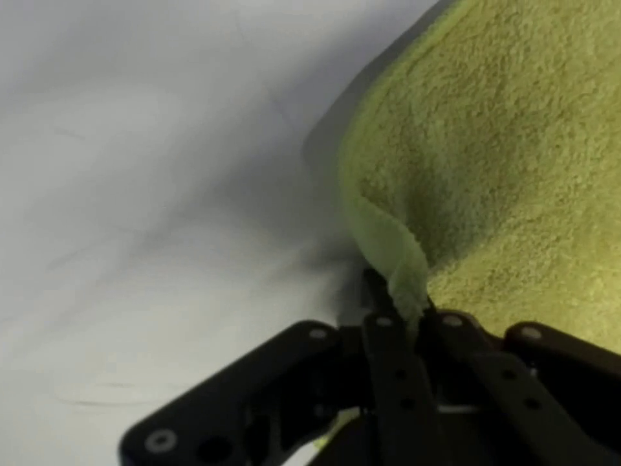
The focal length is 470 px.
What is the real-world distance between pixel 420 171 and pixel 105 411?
156 millimetres

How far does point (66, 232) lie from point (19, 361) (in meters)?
0.059

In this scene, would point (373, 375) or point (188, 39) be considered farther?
point (188, 39)

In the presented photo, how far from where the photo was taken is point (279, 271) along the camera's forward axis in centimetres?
17.3

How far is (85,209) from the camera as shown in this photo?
0.163 m

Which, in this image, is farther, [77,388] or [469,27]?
[77,388]

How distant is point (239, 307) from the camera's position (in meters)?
0.178

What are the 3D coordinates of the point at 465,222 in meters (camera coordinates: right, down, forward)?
(0.054, -0.004, 0.166)

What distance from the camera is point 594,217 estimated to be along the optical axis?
17.0 centimetres

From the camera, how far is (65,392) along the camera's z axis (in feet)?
0.617

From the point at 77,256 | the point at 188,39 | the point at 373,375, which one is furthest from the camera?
the point at 77,256

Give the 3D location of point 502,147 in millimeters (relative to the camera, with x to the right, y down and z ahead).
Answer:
(64, -29, 160)

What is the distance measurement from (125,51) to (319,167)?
0.071 metres

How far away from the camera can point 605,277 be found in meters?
0.177

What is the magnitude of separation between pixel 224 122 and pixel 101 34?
44 mm

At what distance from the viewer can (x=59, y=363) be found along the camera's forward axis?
7.21 inches

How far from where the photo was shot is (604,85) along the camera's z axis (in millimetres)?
156
